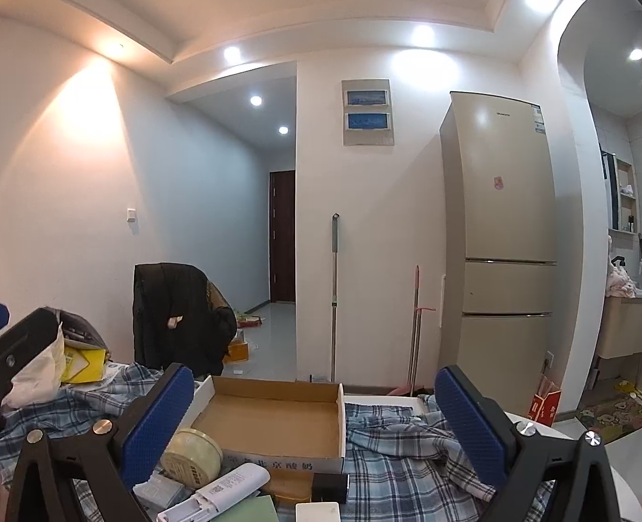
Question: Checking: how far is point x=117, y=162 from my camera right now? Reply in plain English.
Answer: About 1.62 meters from the camera.

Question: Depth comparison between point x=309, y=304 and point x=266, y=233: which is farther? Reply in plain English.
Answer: Point x=266, y=233 is farther.

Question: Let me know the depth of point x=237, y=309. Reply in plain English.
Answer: Roughly 3.60 meters.

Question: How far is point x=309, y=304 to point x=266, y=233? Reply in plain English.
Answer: It's about 3.02 meters.

